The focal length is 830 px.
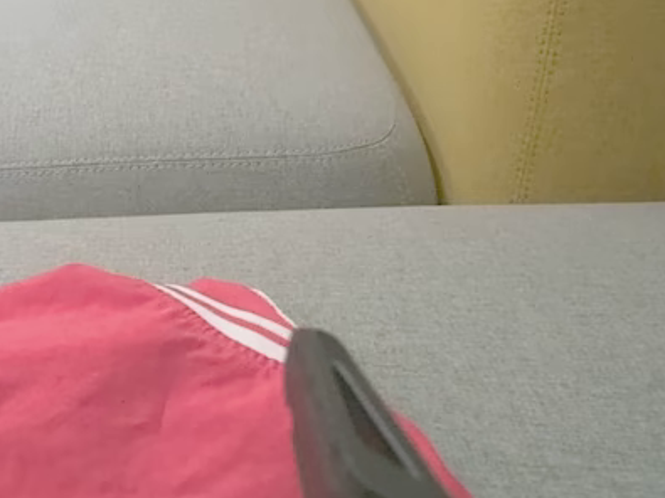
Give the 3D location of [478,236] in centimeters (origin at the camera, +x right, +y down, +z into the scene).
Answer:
(6.8, -0.6, 44.2)

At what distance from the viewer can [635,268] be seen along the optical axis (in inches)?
16.45

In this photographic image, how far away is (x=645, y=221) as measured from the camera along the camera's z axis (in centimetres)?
47.2

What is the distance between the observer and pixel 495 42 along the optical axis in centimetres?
60.1

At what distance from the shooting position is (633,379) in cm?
34.1

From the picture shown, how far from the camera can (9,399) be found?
220 millimetres

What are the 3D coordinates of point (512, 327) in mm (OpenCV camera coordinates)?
(70, 32, 365)

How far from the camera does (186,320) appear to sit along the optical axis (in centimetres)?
26.0

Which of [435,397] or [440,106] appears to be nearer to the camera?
[435,397]

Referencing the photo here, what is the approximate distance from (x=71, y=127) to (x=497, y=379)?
412mm

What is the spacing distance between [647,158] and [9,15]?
0.589m

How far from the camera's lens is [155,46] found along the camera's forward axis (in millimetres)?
730

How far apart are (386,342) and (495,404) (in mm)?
49

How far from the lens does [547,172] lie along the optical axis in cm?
60.2

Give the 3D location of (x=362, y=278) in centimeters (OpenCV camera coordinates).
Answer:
(1.2, 1.4, 39.4)

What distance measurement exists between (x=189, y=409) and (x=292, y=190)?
396 millimetres

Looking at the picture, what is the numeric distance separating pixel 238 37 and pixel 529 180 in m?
0.298

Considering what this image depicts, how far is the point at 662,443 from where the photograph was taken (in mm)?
312

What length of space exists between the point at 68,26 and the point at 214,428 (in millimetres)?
633
